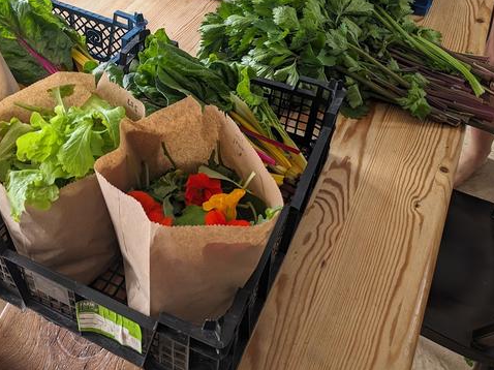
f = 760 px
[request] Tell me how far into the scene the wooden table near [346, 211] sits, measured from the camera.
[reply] approximately 117.2 centimeters
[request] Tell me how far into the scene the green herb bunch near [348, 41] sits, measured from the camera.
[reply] approximately 136.6 centimeters
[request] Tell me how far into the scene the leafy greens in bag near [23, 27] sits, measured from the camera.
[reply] approximately 120.6 centimeters
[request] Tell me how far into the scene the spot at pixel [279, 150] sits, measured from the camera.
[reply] approximately 112.3 centimeters
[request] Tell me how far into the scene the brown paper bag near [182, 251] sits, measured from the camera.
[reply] approximately 85.6 centimeters
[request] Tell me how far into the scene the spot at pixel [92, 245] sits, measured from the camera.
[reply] approximately 98.0 centimeters
